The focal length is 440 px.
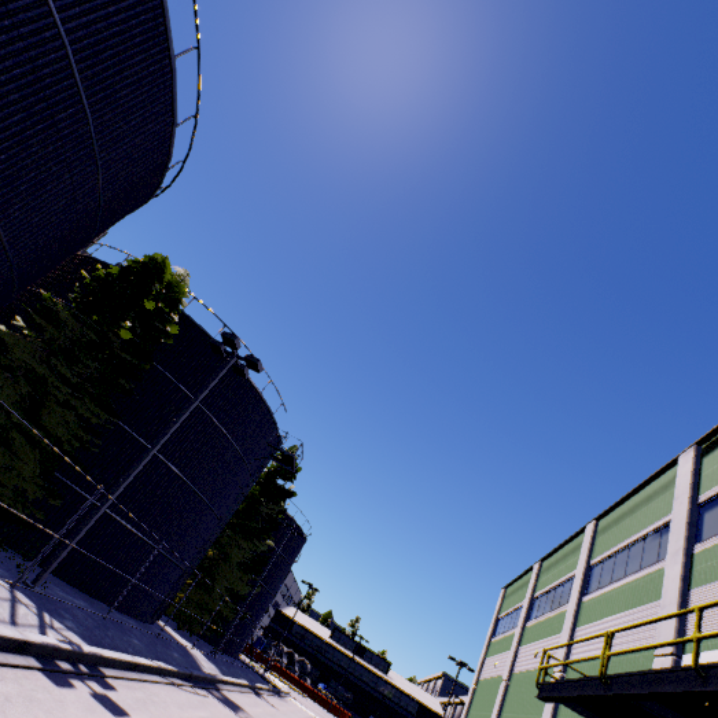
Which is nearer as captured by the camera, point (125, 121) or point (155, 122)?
point (125, 121)

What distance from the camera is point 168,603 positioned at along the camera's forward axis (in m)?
21.3

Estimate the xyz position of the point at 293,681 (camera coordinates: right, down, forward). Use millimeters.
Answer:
(-9375, 45043, 57741)

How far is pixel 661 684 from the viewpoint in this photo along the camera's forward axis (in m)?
7.39

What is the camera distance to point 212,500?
2252 centimetres

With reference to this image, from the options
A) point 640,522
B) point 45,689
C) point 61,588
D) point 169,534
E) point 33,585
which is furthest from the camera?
point 169,534

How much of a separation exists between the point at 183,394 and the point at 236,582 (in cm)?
1822

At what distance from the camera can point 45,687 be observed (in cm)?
655

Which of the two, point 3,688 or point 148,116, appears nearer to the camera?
point 3,688

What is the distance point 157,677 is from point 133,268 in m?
12.8

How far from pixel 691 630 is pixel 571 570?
11.6 m

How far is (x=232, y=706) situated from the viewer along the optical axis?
15733 mm

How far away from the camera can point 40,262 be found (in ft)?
40.8

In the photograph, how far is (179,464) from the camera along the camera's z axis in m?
20.4

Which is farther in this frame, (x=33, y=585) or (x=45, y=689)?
(x=33, y=585)

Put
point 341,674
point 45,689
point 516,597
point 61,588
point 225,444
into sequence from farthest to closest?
point 341,674
point 516,597
point 225,444
point 61,588
point 45,689

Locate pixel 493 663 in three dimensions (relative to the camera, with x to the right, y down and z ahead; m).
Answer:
(9.03, 20.89, 29.36)

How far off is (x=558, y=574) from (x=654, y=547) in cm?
986

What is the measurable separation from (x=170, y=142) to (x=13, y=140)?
5544mm

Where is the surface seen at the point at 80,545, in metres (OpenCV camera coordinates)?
(-11.57, 7.76, 16.89)

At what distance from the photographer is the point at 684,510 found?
15.3m

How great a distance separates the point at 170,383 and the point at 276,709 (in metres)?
19.8

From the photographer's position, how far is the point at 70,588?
15968 millimetres
